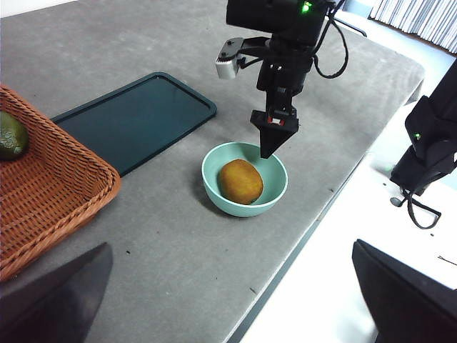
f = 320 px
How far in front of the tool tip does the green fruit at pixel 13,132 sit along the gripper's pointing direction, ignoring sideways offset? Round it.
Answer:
Approximately 31 cm.
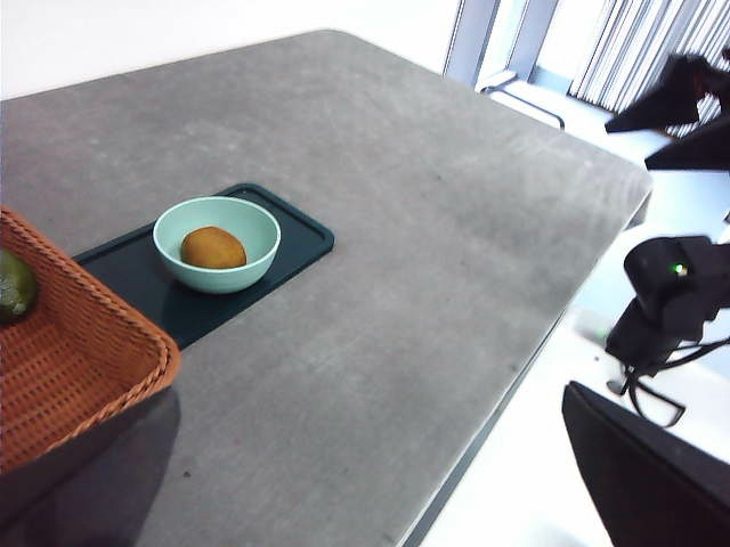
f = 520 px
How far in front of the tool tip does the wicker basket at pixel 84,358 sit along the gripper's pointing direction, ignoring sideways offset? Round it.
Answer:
Approximately 28 cm.
